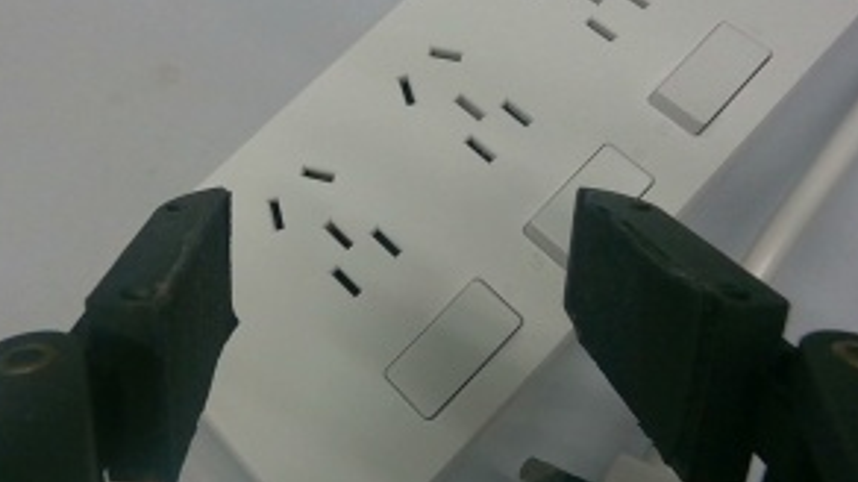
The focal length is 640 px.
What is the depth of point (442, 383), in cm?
13.6
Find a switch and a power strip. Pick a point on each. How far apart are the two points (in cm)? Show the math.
Switch: at (727, 60), depth: about 15.2 cm
Power strip: at (592, 54), depth: about 15.7 cm
Gap in the image plane: about 3.1 cm
Depth gap = 15.7 - 15.2 = 0.5 cm
Straight-line distance = sqrt(gap in the image plane^2 + depth gap^2) = sqrt(3.1^2 + 0.5^2) = 3.1 cm
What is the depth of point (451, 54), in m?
0.162
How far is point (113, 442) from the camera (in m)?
0.071
